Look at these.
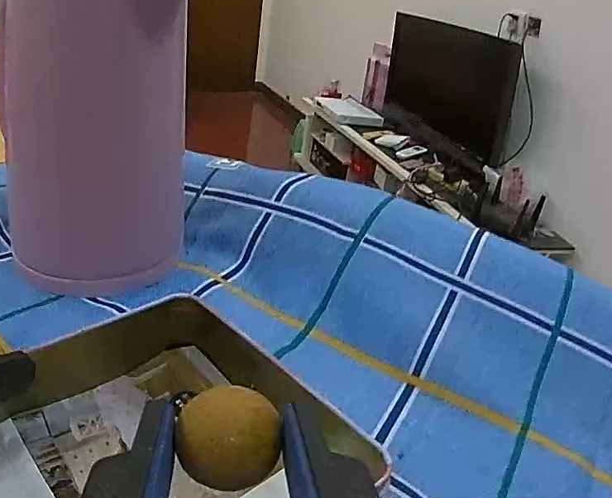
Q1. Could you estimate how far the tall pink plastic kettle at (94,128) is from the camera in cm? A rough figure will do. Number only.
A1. 28

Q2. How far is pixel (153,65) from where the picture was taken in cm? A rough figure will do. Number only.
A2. 29

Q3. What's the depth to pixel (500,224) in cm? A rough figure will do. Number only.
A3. 145

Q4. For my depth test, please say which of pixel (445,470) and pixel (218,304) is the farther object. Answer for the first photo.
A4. pixel (218,304)

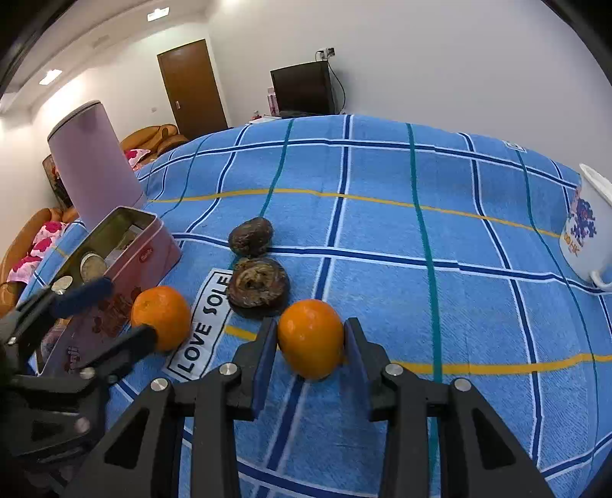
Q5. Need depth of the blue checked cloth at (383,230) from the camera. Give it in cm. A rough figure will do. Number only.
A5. 19

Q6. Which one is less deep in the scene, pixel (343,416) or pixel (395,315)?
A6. pixel (343,416)

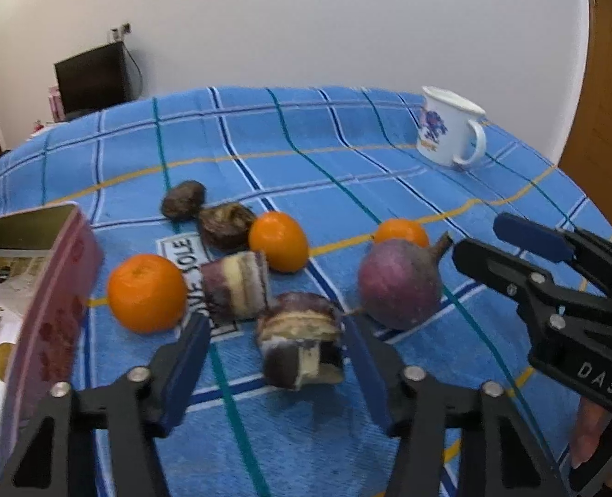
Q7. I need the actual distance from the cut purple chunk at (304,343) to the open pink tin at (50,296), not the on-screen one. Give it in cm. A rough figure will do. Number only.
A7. 13

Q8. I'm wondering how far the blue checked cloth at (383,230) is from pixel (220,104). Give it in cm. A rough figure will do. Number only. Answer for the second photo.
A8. 448

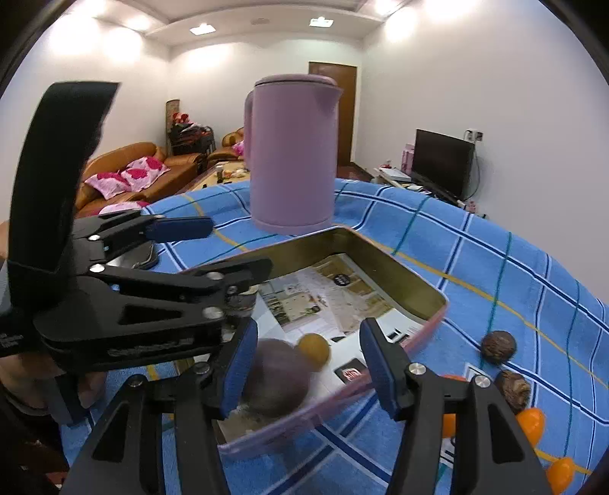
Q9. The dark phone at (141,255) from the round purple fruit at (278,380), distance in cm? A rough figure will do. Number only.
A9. 27

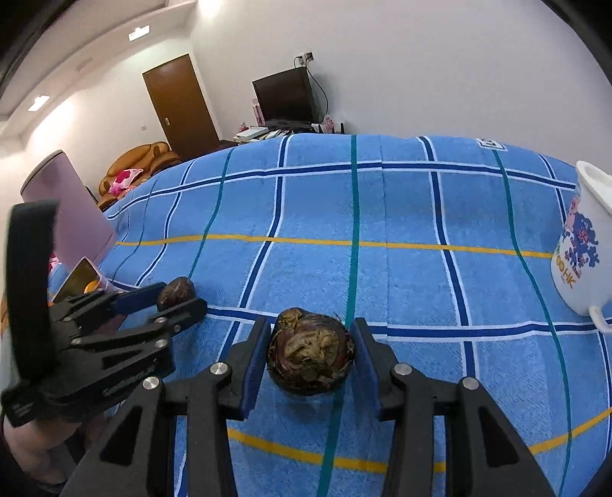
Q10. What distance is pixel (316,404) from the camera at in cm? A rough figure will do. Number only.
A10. 11

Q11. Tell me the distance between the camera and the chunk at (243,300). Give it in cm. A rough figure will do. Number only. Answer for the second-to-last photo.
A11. 18

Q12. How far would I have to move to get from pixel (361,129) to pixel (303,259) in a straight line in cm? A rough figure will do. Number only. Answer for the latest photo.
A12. 146

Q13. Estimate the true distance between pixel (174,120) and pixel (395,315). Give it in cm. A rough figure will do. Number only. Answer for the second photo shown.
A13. 446

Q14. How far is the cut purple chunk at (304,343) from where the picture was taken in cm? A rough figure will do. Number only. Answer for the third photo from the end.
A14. 11

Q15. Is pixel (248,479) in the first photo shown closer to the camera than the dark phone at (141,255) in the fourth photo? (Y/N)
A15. Y

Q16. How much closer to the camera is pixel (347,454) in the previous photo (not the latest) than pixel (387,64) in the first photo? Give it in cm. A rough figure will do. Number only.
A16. 219

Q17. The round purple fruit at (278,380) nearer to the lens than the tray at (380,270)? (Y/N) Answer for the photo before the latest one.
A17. Y

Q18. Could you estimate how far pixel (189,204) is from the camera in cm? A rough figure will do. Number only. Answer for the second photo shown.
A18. 28

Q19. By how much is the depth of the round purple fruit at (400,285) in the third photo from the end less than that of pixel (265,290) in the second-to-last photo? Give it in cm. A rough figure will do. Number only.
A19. 10

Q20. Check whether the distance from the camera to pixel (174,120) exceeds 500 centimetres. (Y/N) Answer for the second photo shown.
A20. N

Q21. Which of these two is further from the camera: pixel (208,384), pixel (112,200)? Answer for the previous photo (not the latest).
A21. pixel (112,200)

